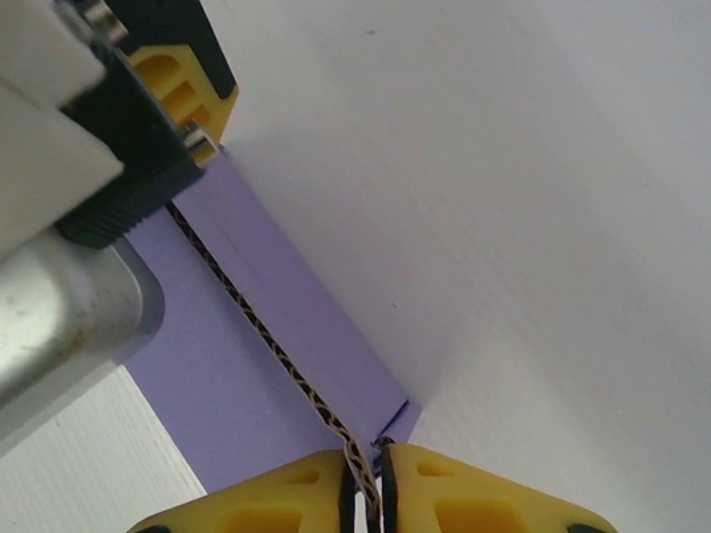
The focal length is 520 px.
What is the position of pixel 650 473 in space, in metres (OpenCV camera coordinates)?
(0.113, 0.079, 0.192)

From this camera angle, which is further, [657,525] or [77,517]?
[77,517]

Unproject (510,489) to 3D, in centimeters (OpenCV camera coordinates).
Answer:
(2.2, 3.2, 7.2)

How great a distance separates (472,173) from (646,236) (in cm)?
7.4

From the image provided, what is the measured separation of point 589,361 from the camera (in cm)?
20.2

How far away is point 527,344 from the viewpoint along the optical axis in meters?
0.21

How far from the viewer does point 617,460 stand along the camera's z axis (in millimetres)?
195

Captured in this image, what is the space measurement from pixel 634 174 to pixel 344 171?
0.12 metres

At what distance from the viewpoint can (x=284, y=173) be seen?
23.5 cm

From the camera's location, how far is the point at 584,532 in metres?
0.06

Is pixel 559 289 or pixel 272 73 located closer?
pixel 559 289

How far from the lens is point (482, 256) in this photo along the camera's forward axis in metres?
0.21

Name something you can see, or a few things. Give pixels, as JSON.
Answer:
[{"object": "box", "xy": [231, 345]}]

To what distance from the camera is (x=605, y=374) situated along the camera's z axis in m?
0.20

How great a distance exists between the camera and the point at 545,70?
22.3cm

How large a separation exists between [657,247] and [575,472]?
0.10m

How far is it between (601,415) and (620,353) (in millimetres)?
26
